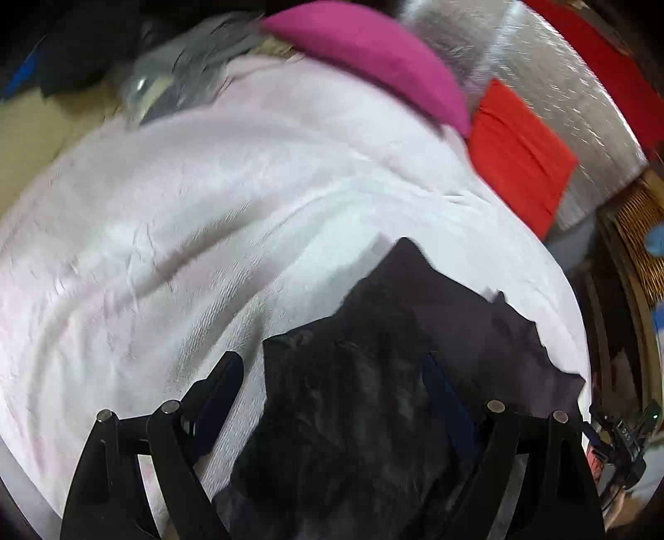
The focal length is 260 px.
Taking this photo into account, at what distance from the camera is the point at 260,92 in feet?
1.10

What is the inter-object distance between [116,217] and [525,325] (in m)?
0.49

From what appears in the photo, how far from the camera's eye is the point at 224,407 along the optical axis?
83 mm

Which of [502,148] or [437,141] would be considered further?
[502,148]

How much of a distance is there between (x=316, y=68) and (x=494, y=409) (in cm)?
49.9

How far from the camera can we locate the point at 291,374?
0.470 feet

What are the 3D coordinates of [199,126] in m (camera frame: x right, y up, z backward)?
(-0.186, 0.227, -0.274)

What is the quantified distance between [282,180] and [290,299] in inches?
5.33

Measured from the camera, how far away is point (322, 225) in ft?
0.79

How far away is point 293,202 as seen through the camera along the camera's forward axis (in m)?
0.24

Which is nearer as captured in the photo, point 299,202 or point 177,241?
point 177,241

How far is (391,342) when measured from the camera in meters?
0.16

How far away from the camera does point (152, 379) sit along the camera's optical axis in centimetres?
13.3

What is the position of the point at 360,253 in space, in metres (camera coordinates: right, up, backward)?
(0.028, 0.031, -0.244)

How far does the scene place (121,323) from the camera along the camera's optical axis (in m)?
0.14

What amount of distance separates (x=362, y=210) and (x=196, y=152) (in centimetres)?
21.1

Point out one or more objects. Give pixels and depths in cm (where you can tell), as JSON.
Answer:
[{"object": "magenta pillow", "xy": [373, 54]}, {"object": "red pillow", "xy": [515, 153], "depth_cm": 50.3}, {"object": "dark grey garment", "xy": [394, 312], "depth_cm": 17.5}, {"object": "white bed cover", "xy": [207, 207], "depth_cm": 20.8}]

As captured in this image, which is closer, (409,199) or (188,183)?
(188,183)
